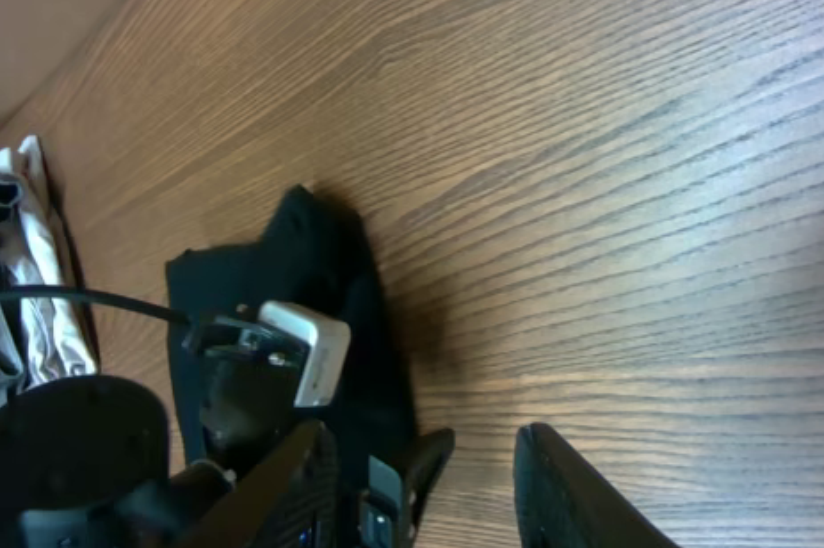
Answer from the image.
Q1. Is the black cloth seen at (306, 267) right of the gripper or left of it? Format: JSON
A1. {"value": "left"}

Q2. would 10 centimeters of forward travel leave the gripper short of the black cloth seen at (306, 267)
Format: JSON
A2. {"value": true}

